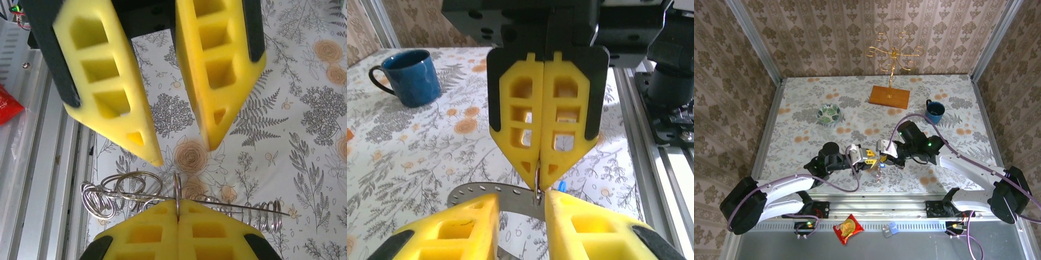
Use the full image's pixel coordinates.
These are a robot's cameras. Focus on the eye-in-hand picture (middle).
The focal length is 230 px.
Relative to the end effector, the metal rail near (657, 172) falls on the right.
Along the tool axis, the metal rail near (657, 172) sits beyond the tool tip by 6.2 inches.
